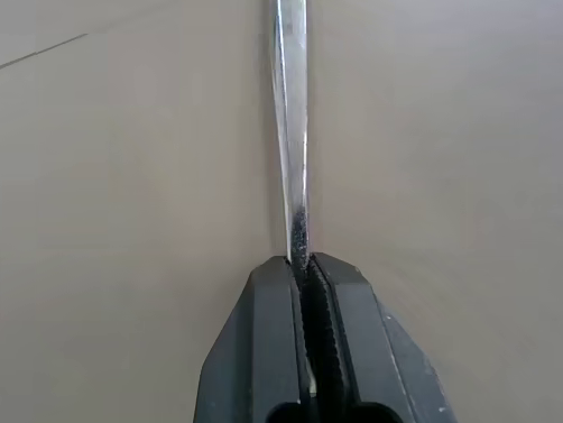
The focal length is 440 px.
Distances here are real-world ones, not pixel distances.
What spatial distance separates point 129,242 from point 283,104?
5.2cm

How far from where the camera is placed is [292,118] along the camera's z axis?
0.375 ft

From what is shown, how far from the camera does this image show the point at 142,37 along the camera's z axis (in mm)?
130

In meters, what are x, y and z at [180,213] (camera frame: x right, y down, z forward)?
(-0.025, 0.001, 0.109)

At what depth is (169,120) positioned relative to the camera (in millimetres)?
119

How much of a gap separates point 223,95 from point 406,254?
62mm

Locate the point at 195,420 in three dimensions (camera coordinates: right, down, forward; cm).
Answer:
(-1.1, 2.8, 5.8)

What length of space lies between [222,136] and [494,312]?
0.245ft

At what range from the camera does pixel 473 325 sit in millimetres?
95

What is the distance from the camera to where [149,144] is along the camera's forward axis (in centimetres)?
11.7

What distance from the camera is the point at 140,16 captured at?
0.438 feet

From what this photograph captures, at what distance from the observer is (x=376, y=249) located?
102 millimetres

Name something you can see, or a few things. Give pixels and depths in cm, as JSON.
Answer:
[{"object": "spoon", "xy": [289, 107], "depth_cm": 11.5}]

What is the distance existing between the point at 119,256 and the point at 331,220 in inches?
2.02

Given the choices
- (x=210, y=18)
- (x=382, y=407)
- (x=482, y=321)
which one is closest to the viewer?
(x=382, y=407)

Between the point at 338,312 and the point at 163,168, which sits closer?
the point at 338,312

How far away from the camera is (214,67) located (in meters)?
0.12

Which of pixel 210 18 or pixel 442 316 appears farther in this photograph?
pixel 210 18
